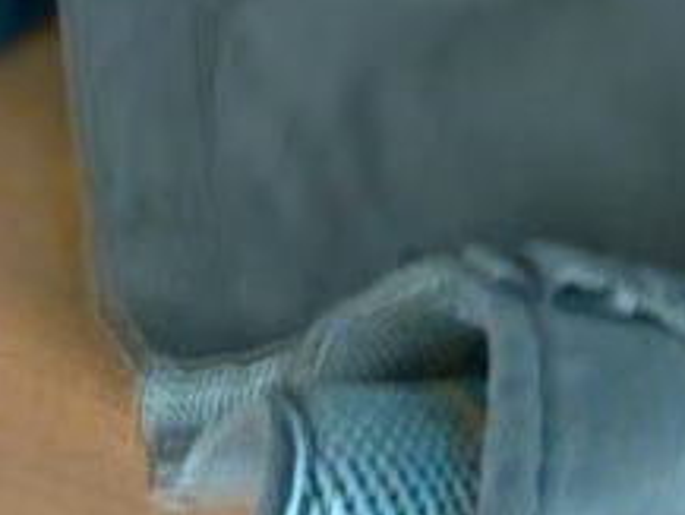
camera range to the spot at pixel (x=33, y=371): 276 millimetres
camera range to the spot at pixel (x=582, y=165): 334 millimetres
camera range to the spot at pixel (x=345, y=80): 306 millimetres
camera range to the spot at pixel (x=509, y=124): 325 millimetres
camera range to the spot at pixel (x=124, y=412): 282 millimetres
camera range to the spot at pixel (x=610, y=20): 345 millimetres
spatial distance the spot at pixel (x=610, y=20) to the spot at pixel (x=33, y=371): 215 millimetres
